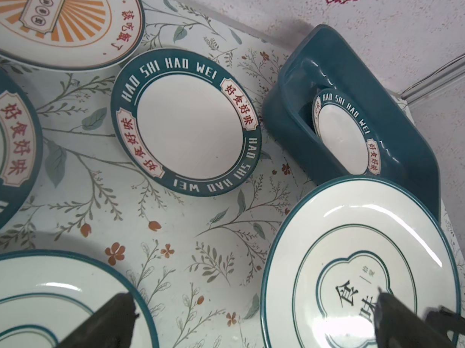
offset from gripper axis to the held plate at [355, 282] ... right by 87 millimetres, down by 91 millimetres
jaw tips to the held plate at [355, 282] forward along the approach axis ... 84 millimetres
